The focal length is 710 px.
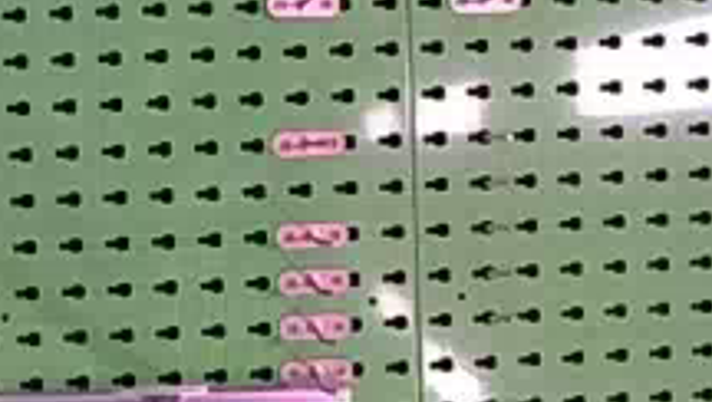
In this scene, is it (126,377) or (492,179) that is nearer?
(126,377)

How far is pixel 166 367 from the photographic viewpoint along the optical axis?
2.486ft

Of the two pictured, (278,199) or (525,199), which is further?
(525,199)

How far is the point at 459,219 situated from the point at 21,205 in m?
0.48

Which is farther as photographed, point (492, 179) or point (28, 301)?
point (492, 179)

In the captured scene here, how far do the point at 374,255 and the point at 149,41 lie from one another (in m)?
0.34

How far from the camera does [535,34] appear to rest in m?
0.81

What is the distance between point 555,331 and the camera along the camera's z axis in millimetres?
842

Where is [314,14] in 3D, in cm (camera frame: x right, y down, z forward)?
(-4.6, -20.2, 76.5)

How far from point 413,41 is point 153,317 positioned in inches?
16.27

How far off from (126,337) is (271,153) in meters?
0.26

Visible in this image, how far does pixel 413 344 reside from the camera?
81.0 centimetres

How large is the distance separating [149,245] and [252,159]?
144 mm

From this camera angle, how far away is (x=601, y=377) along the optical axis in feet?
2.81

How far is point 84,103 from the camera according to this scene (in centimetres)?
72.1

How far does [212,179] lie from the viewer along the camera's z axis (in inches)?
29.68

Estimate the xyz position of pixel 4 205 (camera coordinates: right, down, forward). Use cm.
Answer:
(-37.4, 0.6, 71.1)

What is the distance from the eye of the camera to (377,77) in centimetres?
78.3

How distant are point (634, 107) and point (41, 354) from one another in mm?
706

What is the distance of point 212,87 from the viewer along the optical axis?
2.453 feet

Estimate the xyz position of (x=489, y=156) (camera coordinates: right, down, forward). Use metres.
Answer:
(0.142, -0.050, 0.814)
